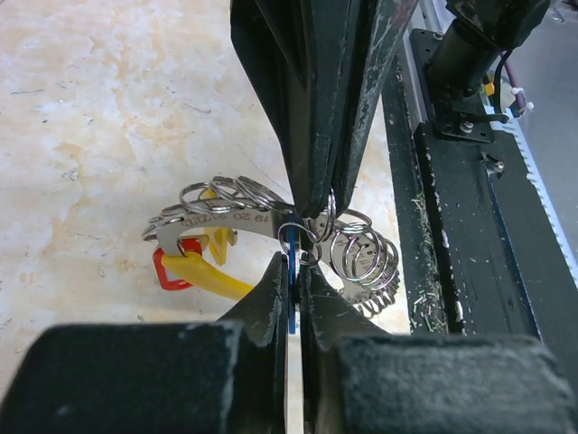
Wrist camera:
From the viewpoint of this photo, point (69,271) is 23.0 cm away.
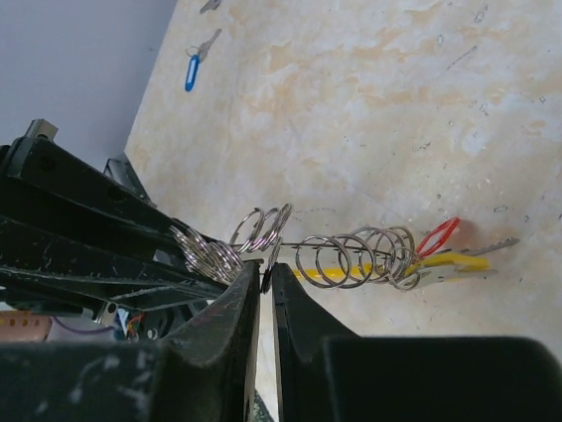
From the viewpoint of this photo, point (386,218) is 25.2 cm away.
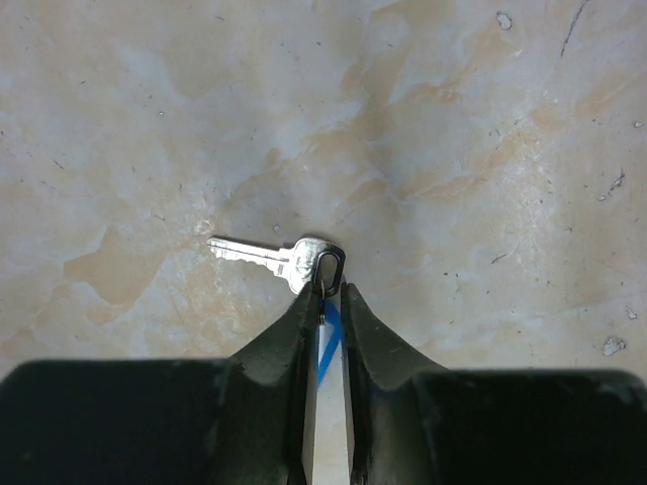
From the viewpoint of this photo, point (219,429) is 3.5 cm away.
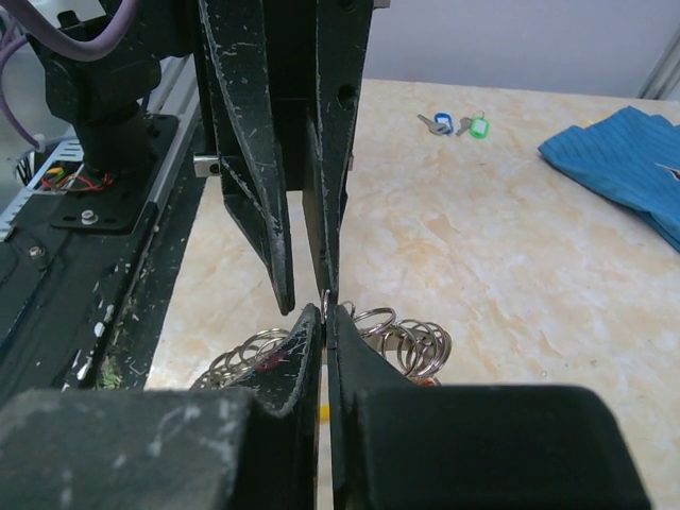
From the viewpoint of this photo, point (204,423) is 3.4 cm away.
